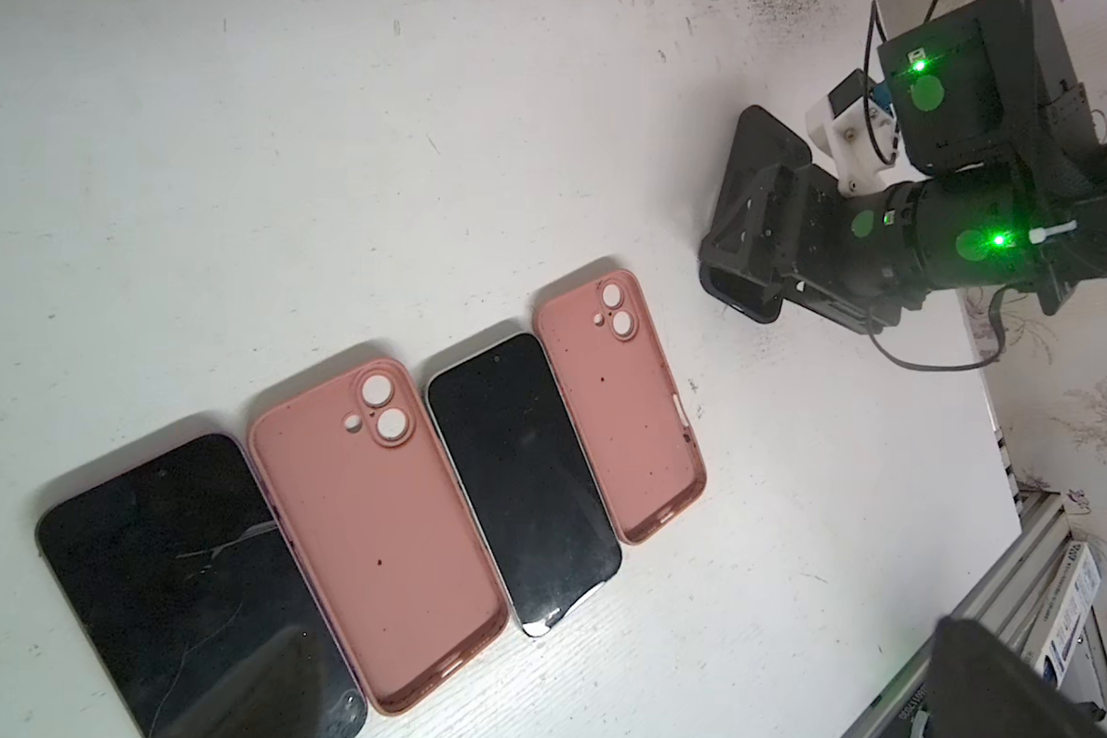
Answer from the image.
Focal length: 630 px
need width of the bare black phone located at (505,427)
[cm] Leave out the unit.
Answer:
6.8
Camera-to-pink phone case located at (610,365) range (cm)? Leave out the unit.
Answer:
39.4
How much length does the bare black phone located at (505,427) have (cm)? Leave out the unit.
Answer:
14.4
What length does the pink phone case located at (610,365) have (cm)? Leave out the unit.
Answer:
15.1
